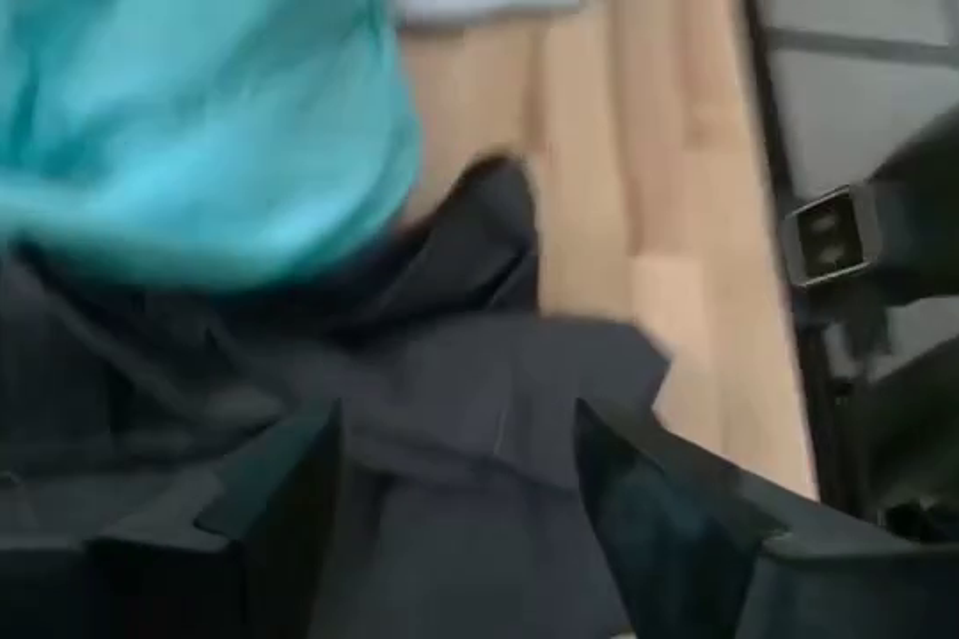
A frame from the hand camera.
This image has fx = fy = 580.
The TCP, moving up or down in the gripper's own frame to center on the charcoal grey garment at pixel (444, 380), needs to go 43mm down.
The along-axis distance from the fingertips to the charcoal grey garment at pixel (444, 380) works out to 110mm.
